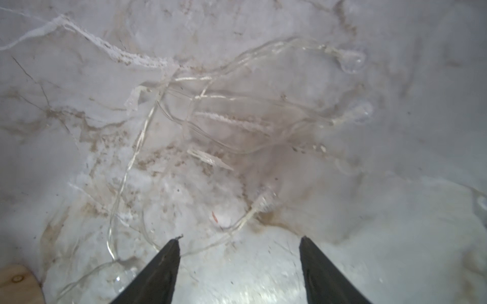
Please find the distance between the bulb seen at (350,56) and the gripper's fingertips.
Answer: around 0.141 m
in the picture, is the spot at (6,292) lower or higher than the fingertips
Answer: lower
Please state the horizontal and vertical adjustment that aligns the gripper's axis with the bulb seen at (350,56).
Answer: right 0.078 m, then up 0.090 m
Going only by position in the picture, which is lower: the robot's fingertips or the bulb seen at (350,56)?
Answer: the robot's fingertips
